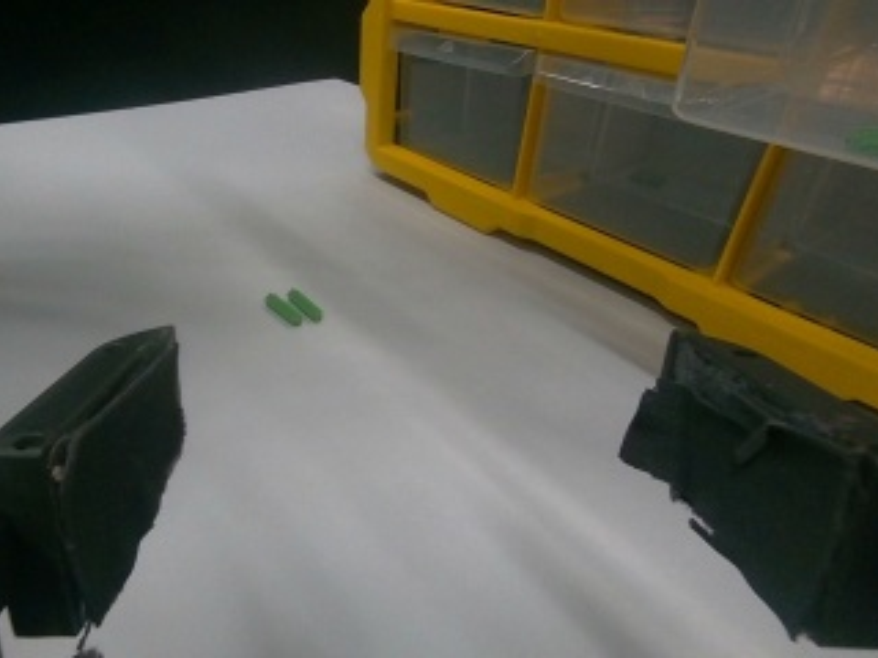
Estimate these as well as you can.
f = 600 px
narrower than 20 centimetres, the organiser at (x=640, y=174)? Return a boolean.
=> true
